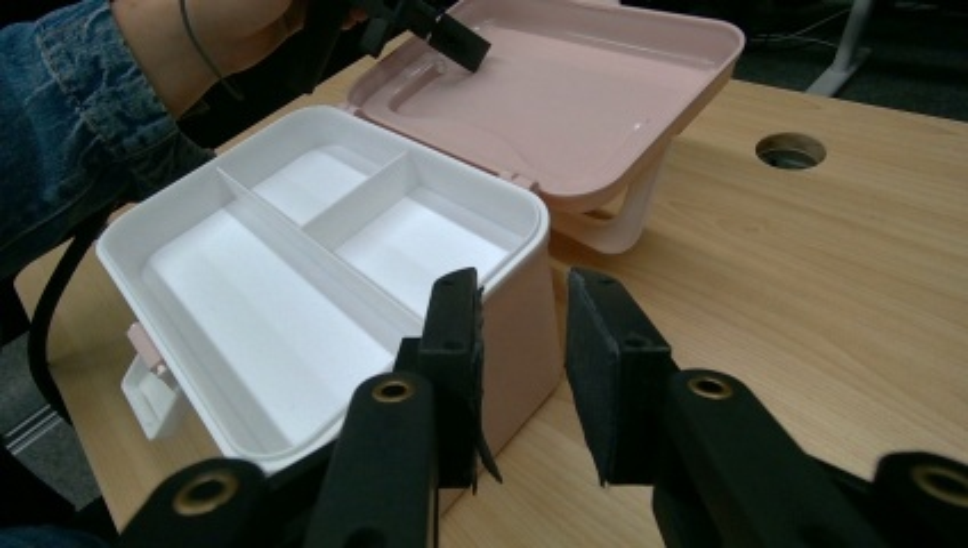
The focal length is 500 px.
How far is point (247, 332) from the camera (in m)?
0.237
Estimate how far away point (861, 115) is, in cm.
40.7
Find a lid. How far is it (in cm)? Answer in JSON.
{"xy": [571, 92], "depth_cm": 31.6}
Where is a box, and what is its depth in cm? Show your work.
Position in the image: (284, 275)
Opposite edges: (149, 433), (731, 67)
Size in the image = √((731 - 149)² + (433 - 67)²) = 688 px
Physical size ≈ 34.3 cm
Distance = focal length × physical size / size in the image = 500 × 34.3 / 688 = 24.9 cm
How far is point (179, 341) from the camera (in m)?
0.222
